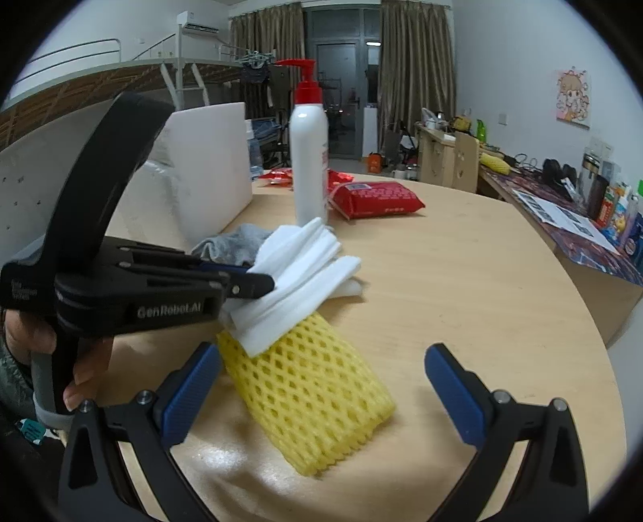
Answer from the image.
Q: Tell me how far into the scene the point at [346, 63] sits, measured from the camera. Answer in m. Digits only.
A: 2.439
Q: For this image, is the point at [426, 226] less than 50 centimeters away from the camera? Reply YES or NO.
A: YES
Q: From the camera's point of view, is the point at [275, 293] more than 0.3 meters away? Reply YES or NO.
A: NO
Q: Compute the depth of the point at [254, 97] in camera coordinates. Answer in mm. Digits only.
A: 2847
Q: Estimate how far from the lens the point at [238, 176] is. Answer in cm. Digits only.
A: 29.8
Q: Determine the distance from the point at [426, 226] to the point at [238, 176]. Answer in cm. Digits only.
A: 25.2
